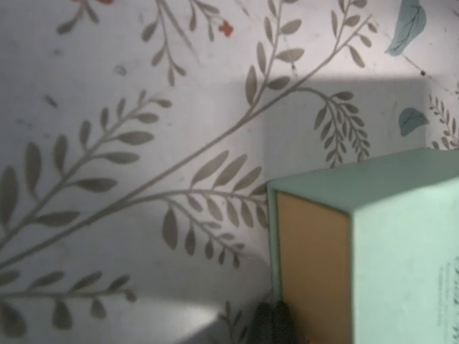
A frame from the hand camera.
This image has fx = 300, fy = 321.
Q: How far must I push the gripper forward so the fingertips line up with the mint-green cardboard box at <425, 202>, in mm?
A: 5 mm.
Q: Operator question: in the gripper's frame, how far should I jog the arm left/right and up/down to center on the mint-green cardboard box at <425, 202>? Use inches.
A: Right: 1.7 in; up: 1.5 in.
